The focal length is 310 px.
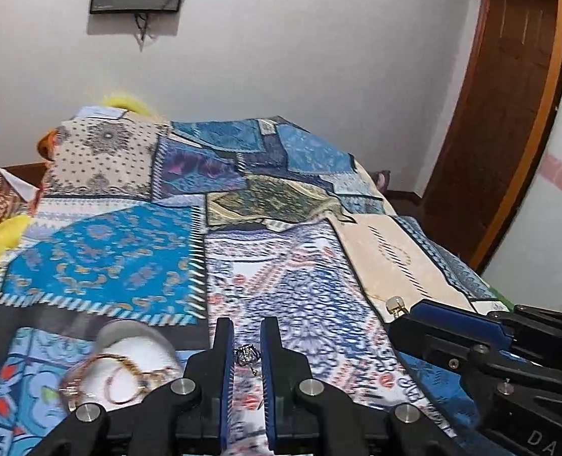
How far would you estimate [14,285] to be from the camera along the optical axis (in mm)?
222

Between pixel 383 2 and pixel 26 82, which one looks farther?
pixel 383 2

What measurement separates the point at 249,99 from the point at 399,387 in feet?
4.938

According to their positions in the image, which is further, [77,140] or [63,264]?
[77,140]

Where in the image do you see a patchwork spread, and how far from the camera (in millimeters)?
[127, 252], 317 millimeters

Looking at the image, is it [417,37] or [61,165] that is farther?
[417,37]

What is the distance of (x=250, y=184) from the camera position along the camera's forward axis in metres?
0.556

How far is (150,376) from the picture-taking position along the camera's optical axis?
0.627ft

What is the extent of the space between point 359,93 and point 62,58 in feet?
5.144

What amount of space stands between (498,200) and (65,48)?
2344 millimetres

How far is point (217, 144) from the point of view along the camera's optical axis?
0.770m

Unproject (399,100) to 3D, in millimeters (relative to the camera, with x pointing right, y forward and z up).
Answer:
(774, 1779, 824)

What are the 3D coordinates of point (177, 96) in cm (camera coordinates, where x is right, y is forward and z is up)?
(-47.4, 132.3, 63.3)

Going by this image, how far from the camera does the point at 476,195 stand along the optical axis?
168.4 centimetres

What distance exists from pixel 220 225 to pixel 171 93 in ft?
3.817

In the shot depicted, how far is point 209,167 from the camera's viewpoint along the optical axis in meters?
0.693

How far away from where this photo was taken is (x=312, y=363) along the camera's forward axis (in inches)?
8.61

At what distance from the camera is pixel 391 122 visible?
6.114 ft
